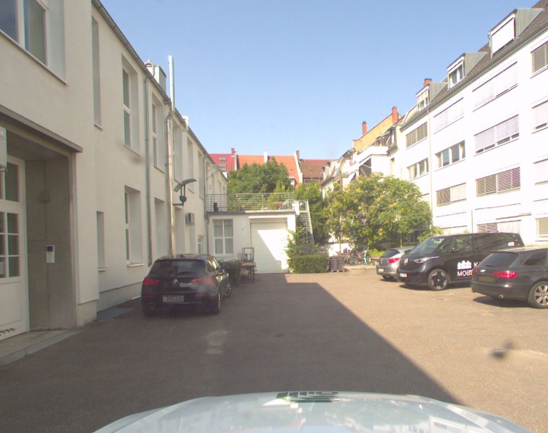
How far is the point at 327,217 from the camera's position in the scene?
30.7 m

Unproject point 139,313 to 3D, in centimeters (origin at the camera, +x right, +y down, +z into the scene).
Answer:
(-324, 238, 938)

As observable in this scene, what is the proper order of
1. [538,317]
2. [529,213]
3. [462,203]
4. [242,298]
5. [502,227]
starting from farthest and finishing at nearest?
[462,203], [502,227], [529,213], [242,298], [538,317]

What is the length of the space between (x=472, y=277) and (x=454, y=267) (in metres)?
3.04

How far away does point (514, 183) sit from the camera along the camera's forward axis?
2197 cm

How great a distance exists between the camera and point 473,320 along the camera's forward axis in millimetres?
7211

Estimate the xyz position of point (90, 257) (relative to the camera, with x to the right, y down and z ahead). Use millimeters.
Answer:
(-3790, 879, 8214)

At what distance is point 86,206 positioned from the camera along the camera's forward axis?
26.8ft

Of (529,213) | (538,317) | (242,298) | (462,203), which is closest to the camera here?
(538,317)

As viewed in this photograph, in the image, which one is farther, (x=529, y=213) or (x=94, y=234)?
(x=529, y=213)

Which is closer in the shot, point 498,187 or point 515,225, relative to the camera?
point 515,225

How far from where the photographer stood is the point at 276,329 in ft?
24.1

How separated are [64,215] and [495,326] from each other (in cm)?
845

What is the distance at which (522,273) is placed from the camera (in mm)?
8228

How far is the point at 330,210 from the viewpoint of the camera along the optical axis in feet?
119

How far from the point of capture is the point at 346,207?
103ft

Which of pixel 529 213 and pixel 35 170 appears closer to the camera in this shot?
pixel 35 170

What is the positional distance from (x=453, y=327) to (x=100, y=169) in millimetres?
9086

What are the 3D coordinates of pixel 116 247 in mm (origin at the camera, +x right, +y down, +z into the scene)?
(-4337, 905, 10939)

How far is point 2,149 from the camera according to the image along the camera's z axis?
5228 mm

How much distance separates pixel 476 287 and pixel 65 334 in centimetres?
922

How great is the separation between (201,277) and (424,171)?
3022cm

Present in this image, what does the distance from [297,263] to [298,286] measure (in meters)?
7.86
